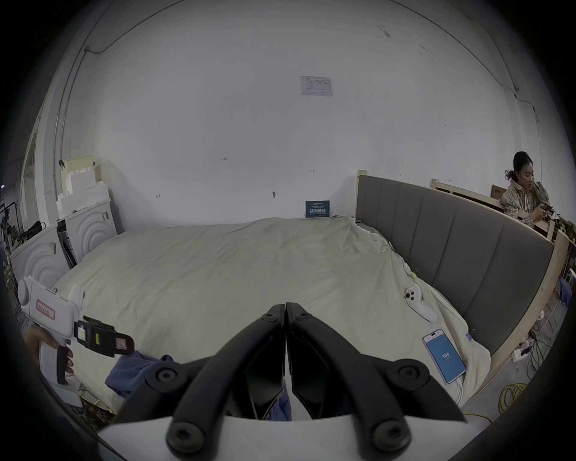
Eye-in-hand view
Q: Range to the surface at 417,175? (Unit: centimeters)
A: 113.2cm
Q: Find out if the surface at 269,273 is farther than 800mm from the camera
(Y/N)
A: N
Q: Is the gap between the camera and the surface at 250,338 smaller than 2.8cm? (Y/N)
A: N
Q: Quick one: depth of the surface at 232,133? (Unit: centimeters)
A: 101.2cm
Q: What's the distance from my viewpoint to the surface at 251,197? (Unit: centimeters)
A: 118.0cm
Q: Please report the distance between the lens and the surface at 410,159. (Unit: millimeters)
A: 1084mm
